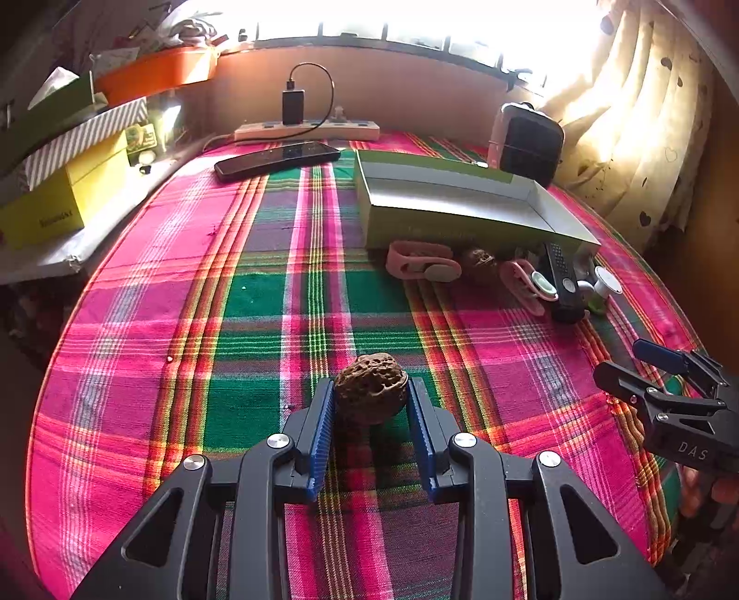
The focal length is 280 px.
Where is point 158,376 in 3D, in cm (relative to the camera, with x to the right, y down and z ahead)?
(-11.1, 3.3, 11.8)

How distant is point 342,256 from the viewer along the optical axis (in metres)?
0.196

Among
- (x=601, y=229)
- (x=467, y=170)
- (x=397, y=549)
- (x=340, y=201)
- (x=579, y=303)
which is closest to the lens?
(x=397, y=549)

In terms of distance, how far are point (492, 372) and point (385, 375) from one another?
7.2cm

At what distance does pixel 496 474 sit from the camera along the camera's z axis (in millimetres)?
61

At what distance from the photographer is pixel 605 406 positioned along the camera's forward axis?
13.2 centimetres

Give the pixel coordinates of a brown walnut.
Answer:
[371, 387]

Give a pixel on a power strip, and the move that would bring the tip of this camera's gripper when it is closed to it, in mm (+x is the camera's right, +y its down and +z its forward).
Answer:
[308,131], offset (-101, -339, 267)

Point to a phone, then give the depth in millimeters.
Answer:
(276, 158), 301 millimeters

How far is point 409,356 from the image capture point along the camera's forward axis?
0.148 metres

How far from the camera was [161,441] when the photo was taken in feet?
0.319

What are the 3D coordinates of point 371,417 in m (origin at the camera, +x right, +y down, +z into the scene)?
(0.001, 0.040, 0.103)

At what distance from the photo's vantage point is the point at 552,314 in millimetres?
177

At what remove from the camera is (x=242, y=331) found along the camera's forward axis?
0.146m

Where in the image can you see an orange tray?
(158, 72)

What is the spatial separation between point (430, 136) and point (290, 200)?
463 mm

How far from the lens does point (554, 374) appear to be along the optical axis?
0.482 ft

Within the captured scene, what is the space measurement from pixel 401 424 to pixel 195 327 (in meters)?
0.125

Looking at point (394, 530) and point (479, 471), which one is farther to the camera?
point (394, 530)

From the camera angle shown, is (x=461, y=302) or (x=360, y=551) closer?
(x=360, y=551)

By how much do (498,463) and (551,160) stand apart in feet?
1.460
